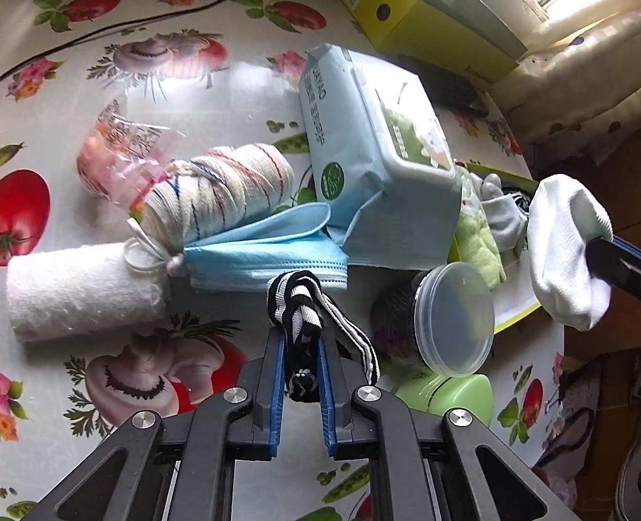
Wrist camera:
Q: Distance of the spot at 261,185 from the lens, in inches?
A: 5.9 inches
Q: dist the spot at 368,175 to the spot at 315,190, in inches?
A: 2.3 inches
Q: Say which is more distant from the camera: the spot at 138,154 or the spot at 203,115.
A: the spot at 203,115
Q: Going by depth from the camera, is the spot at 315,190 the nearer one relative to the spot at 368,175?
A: no
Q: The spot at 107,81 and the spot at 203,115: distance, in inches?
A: 3.6 inches
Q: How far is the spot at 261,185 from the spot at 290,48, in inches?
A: 7.6 inches
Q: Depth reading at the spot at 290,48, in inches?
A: 9.4 inches
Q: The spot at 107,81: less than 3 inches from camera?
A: no
